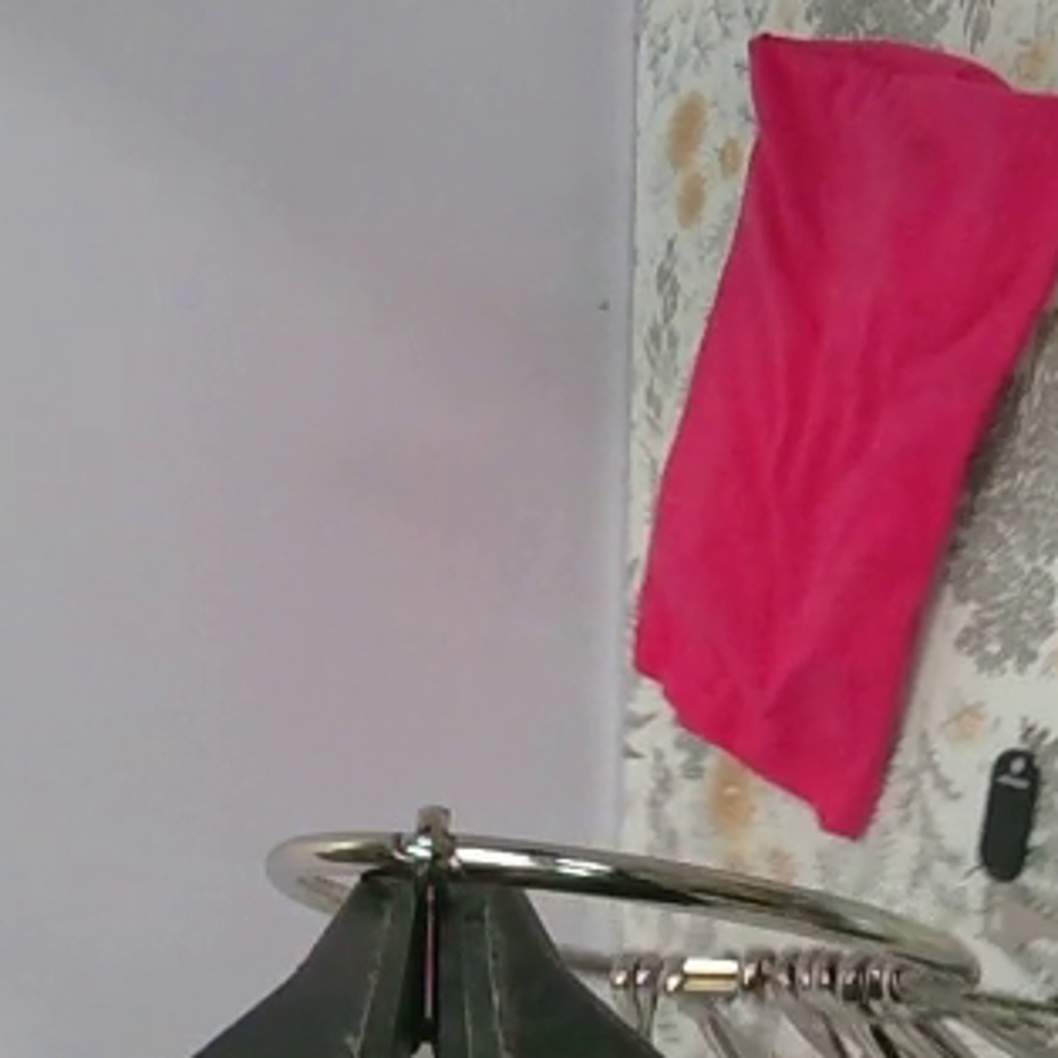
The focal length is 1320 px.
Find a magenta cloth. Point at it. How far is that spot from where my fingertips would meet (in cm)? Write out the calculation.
Where the fingertips would meet: at (422, 883), depth ≈ 14.9 cm
Magenta cloth: at (914, 197), depth ≈ 50.1 cm
Ahead = object depth - fingertip depth = 50.1 - 14.9 = 35.2 cm
Right of the fingertips ≈ 18.0 cm
Down from the fingertips ≈ -21.9 cm
Total distance = √(ahead² + right² + down²) = √(35.2² + 18.0² + (-21.9)²) = 45.2 cm
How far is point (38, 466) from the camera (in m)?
0.659
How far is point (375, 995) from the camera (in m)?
0.098
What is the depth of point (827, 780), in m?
0.549
